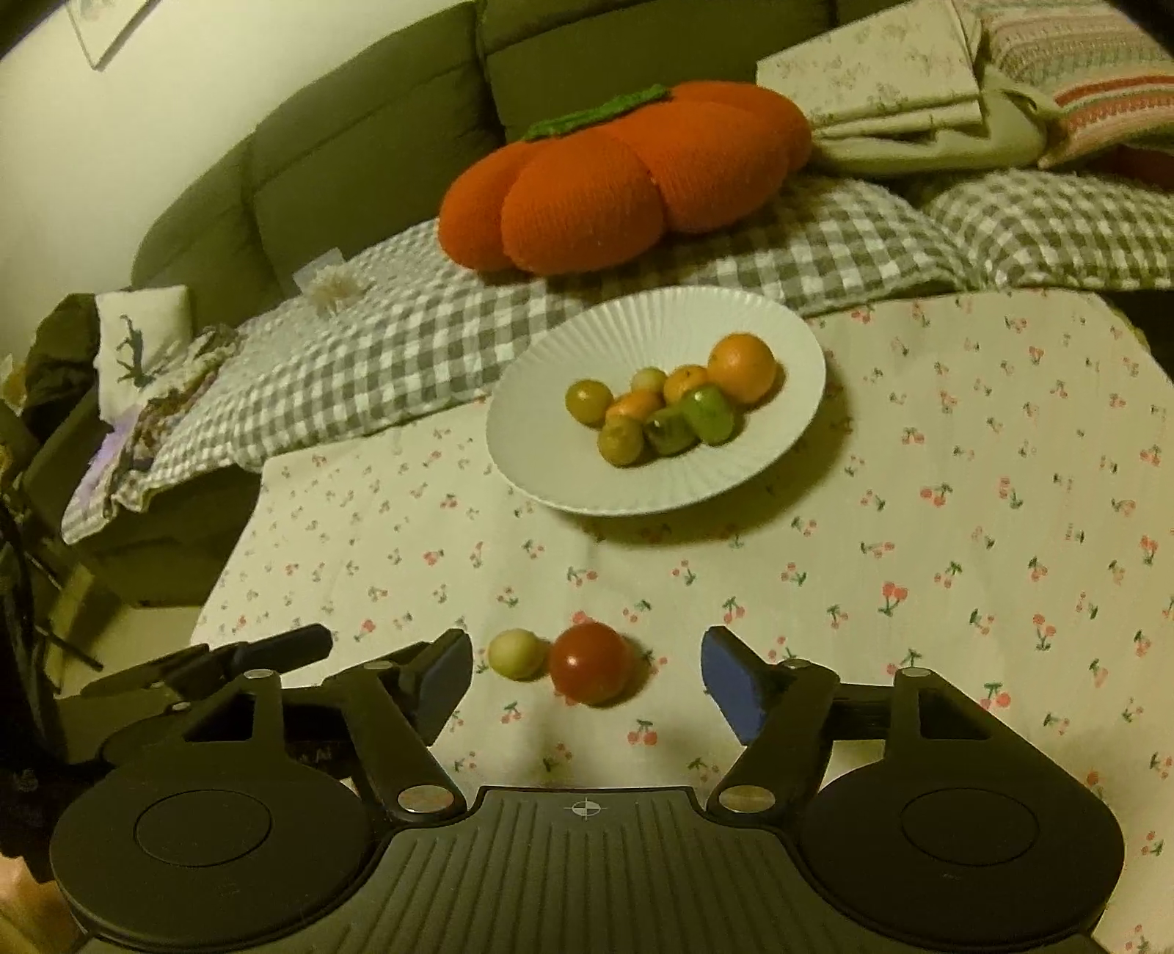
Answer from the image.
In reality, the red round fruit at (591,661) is 3.7cm wide.
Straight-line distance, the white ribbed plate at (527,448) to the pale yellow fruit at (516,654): 12.9cm.
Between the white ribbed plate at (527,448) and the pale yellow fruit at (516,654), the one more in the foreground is the pale yellow fruit.
